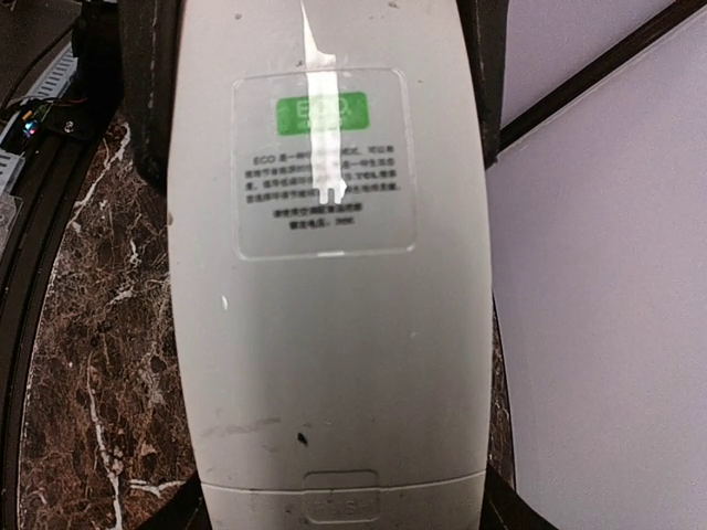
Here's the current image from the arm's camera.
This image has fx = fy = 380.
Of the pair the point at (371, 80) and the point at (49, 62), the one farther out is the point at (49, 62).
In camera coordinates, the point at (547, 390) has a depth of 58.3 cm.
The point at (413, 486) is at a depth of 5.9 cm.
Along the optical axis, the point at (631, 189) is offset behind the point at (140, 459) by 23.6 cm.
